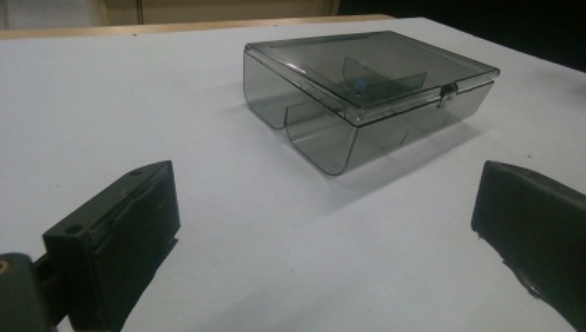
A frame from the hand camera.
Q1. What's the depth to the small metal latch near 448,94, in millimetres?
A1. 225 millimetres, roughly.

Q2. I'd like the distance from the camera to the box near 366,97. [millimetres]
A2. About 186 millimetres.

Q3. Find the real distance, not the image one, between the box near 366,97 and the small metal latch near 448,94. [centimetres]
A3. It's about 8.2 centimetres.

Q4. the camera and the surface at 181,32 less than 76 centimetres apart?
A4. Yep

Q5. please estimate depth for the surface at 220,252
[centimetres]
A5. It's 14.5 centimetres away.

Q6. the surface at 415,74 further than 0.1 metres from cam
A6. Yep

